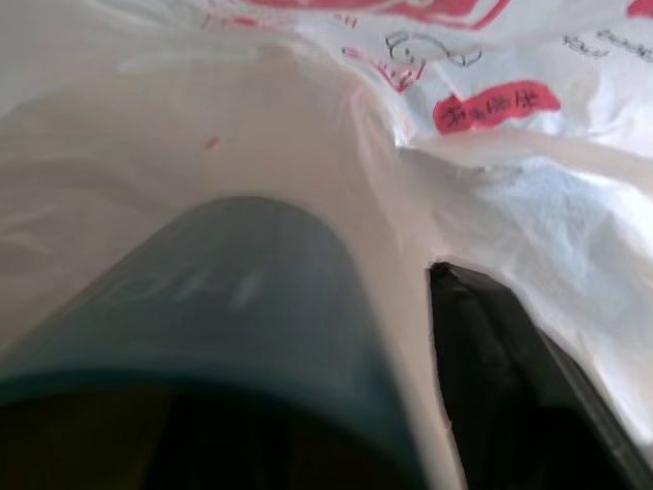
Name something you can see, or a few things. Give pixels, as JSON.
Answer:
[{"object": "mug", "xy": [205, 309]}]

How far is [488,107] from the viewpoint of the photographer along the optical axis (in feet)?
0.711

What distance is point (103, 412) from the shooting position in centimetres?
6.7

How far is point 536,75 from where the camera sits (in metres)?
0.216

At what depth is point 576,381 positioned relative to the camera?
2.37 inches

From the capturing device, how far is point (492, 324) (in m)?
0.068

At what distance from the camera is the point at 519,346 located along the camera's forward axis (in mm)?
65

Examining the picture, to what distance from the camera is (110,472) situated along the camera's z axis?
0.197 feet

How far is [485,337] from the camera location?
0.068 m
